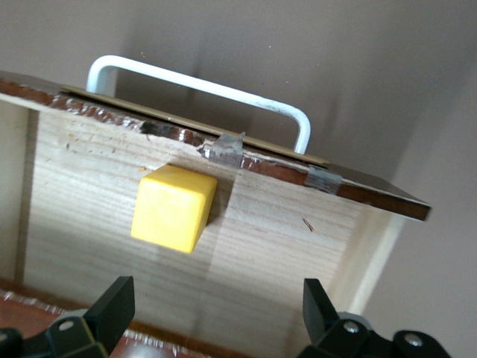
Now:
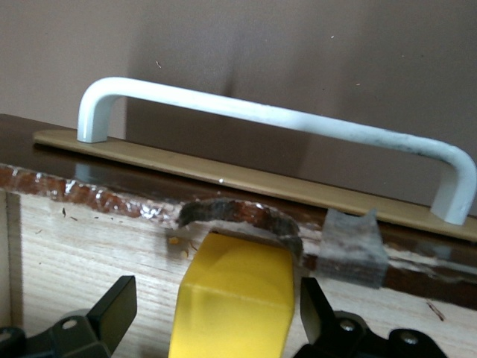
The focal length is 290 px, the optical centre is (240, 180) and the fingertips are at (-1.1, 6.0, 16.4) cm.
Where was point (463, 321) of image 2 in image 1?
[324, 231]
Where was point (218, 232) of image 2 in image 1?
[172, 164]
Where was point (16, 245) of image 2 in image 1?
[30, 169]
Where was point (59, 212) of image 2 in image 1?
[64, 146]
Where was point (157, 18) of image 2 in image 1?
[145, 20]
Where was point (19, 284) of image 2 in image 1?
[29, 199]
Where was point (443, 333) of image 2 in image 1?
[312, 240]
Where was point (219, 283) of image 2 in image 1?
[164, 180]
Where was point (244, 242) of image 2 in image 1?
[187, 170]
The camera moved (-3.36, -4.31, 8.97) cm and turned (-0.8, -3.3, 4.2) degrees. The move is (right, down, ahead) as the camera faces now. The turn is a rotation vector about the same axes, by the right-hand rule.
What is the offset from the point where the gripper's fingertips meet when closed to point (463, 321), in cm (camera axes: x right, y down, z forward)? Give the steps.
Match in image 1: (324, 231)
Lens distortion: small
Without the rotation = (324, 231) rotated by (0.8, 3.3, -4.2) degrees = (346, 221)
Disparity in x = 346 - 463 = -117 px
Pixels from centre = 346 - 240 = 106 px
Depth = (focal length * move right - pixels from centre * move ahead) / disparity = (290 * (-3.36) - 106 * 8.97) / (-117) = (-974.4 - 950.82) / (-117) = -1925.22 / (-117) = 16.5 cm
Right of the camera ~ 12.9 cm
Down from the camera ~ 8.1 cm
Offset = (right, down, depth) - fingertips = (12.9, 8.1, 16.5) - (-1.1, 6.0, 16.4) = (14.0, 2.1, 0.1) cm
If I closed now, would that point be between the fingertips? no
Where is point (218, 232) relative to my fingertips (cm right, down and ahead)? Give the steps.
Match in image 1: (172, 164)
Lens distortion: small
Without the rotation = (172, 164) rotated by (0.8, 3.3, -4.2) degrees = (188, 165)
Disparity in y = 165 - 232 = -67 px
Pixels from centre = 165 - 180 = -15 px
Depth = (focal length * move down - pixels from centre * move ahead) / disparity = (290 * (-4.31) - (-15) * 8.97) / (-67) = (-1249.9 - (-134.55)) / (-67) = -1115.35 / (-67) = 16.6 cm
Right of the camera = (x - centre x) * depth / focal length = (218 - 240) * 16.6 / 290 = -1.3 cm
Down from the camera = (y - centre y) * depth / focal length = (232 - 180) * 16.6 / 290 = 3.0 cm
Offset = (right, down, depth) - fingertips = (-1.3, 3.0, 16.6) - (-1.1, 6.0, 16.4) = (-0.2, -3.0, 0.2) cm
If I closed now, would that point be between the fingertips? no
